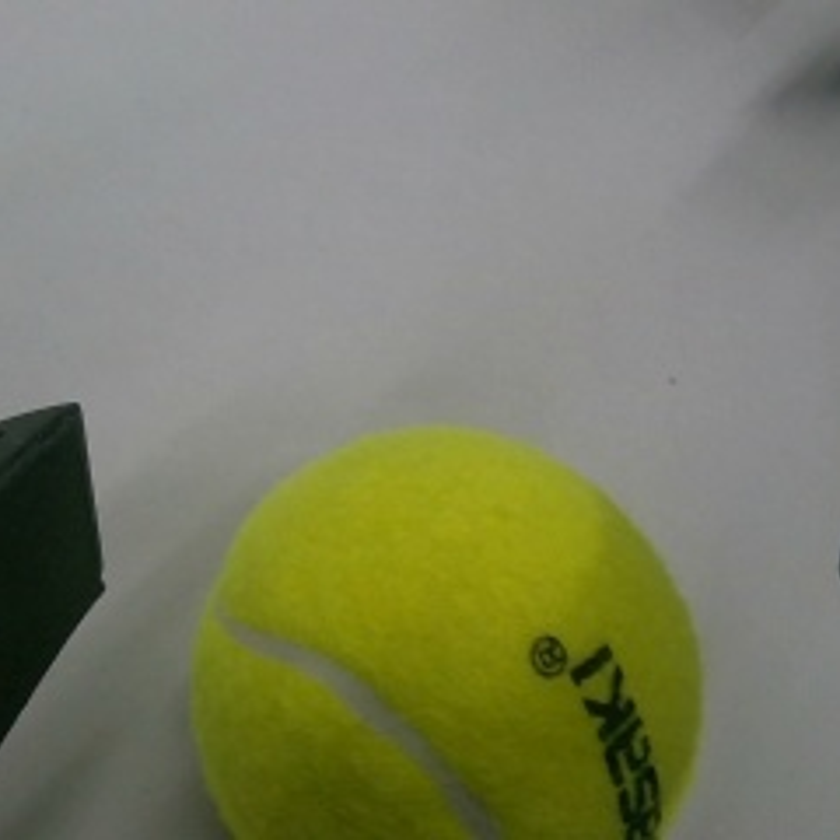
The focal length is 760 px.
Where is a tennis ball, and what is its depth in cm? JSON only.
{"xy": [446, 687], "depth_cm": 7.5}
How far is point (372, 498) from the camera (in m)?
0.09
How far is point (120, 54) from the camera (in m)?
0.18
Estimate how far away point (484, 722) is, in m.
0.07
